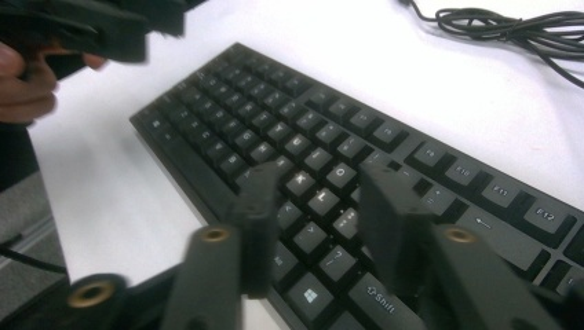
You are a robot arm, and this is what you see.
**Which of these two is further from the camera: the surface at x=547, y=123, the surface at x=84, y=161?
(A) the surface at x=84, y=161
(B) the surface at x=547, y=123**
A

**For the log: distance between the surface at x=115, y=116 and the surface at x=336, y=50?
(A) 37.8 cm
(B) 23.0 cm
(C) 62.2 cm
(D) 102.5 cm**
B

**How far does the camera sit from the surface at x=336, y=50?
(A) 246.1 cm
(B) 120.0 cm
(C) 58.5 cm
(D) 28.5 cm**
D

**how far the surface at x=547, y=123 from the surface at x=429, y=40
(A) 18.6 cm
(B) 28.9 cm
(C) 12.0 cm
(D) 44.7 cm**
C

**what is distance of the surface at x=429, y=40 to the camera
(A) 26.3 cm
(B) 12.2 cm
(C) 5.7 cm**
A

